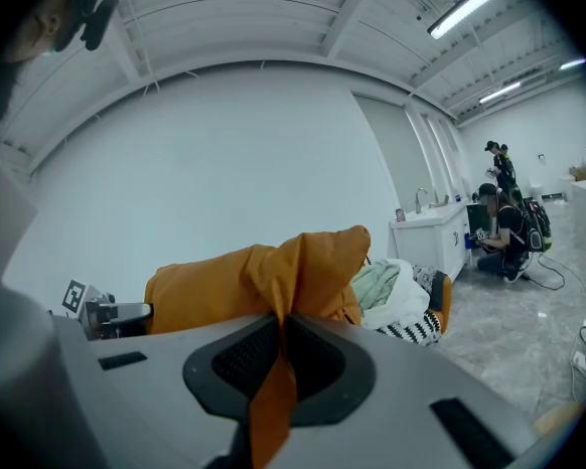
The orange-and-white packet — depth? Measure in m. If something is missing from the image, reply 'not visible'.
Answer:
not visible
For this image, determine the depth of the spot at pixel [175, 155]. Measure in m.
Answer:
0.87
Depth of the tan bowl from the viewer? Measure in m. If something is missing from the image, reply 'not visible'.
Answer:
not visible
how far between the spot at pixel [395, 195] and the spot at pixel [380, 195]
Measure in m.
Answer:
0.24
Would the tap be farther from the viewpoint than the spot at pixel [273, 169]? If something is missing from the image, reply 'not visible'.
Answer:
yes
